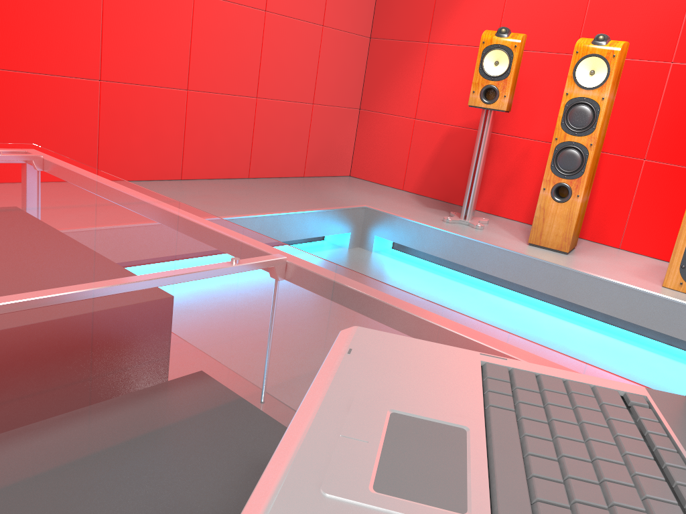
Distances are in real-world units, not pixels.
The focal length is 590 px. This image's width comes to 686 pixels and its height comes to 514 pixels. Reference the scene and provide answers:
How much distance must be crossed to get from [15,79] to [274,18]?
1.55m

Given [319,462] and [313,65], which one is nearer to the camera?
[319,462]

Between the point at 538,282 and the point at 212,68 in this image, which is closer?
the point at 538,282

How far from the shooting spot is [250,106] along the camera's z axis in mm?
3622

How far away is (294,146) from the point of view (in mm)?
3997

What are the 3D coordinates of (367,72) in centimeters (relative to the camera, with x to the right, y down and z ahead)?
(18, -134, 430)

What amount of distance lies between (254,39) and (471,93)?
4.32ft

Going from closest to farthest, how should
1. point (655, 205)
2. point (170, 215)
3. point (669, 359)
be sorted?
point (170, 215) < point (669, 359) < point (655, 205)

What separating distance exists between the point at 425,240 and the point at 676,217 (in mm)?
1310

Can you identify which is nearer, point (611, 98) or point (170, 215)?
point (170, 215)

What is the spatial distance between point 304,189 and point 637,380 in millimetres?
2183

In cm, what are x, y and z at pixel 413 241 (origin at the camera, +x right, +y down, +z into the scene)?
(39, -8, 326)

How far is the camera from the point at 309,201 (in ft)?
11.0

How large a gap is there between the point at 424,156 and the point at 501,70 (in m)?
1.06

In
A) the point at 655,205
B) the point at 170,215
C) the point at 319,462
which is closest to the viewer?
the point at 319,462

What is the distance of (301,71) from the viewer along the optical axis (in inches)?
152

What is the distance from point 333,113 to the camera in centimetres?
418

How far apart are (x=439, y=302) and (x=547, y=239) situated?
2.31 ft

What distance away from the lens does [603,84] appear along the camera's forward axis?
2.76 meters

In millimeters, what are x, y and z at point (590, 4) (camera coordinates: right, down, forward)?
(1359, -1389, 3262)

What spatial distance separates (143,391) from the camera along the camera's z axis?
38 centimetres

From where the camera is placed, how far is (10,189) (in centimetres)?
83

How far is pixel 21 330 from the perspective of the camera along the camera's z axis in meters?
0.43
